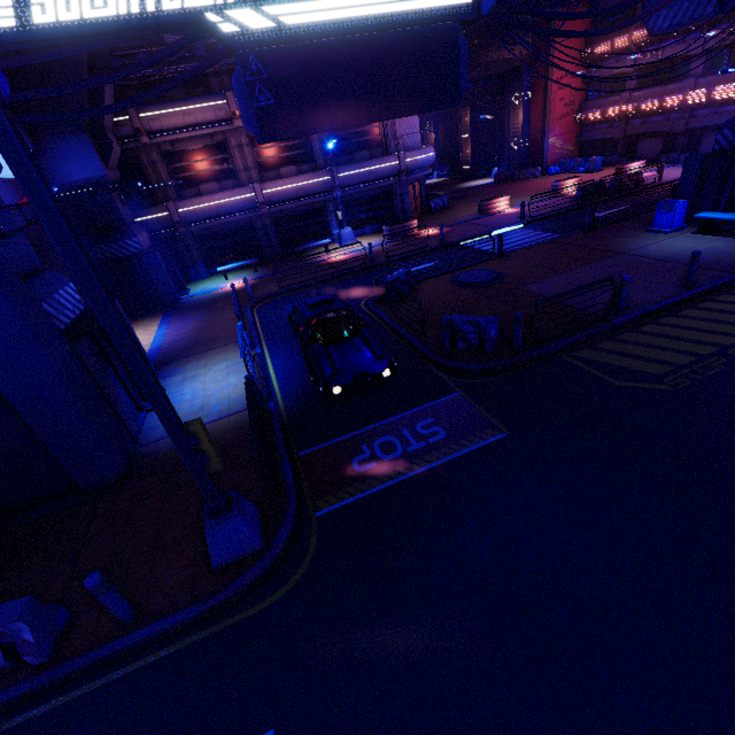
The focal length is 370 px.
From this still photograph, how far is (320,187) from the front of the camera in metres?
23.8

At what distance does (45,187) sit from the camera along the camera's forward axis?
3.56m

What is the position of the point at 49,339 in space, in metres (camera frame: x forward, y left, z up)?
(7.18, 6.20, 0.55)

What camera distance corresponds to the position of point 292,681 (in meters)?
4.64

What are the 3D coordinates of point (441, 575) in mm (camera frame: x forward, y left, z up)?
(5426, -1094, -3077)

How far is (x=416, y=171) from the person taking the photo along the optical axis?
26.0m

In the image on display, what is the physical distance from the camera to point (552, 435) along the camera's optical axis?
7371mm

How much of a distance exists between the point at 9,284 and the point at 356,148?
23.0 meters

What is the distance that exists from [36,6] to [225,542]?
6.48 m

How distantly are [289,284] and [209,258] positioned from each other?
8804 mm

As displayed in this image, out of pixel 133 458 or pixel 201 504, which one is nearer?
pixel 201 504

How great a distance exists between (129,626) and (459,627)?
15.7 feet

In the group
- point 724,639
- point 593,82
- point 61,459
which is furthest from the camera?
point 593,82

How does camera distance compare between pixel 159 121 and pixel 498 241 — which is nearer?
pixel 498 241

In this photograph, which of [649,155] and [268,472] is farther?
[649,155]

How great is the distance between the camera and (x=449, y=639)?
4730 mm

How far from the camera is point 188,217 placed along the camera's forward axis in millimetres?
21984

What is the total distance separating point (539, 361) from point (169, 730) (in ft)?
32.1

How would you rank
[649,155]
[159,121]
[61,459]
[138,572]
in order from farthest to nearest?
[649,155] → [159,121] → [61,459] → [138,572]

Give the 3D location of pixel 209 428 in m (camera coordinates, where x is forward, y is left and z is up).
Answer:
(9.38, 4.03, -1.57)

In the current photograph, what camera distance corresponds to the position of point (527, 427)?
7688mm

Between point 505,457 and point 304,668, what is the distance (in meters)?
4.73

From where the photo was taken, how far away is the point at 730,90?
24.4 m
